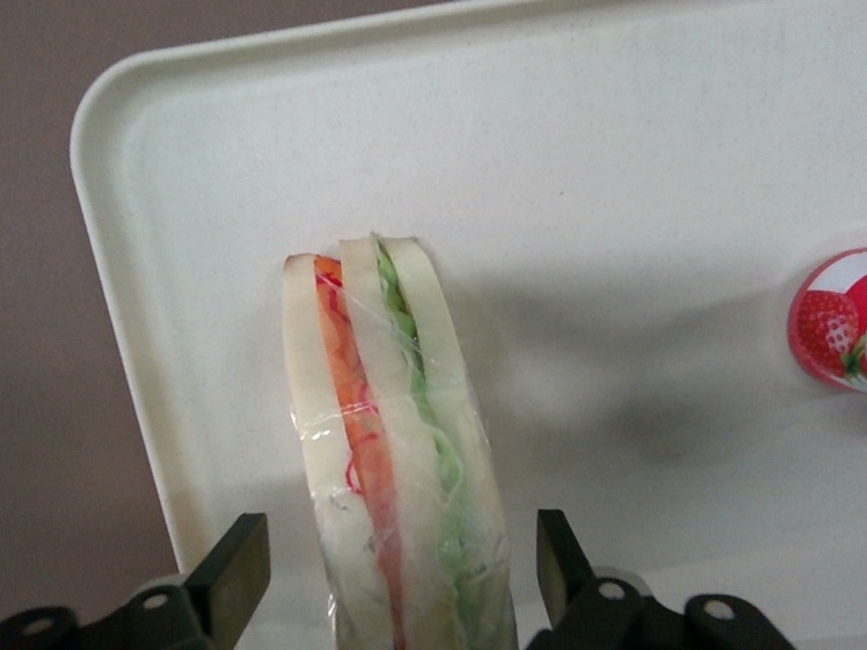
> need to line up on the cream tray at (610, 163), how much each way
[A] 7 cm left / 11 cm up [B] 7 cm right / 11 cm down [C] 7 cm left / 11 cm down [D] 7 cm right / 11 cm up
[D]
> gap between jaw tips and the sandwich?
[A] 4 cm [B] 8 cm [C] 31 cm [D] 16 cm
[A]
> With 5 cm more along my pointing direction, would I still be short of the cream tray?
[A] No [B] Yes
[A]
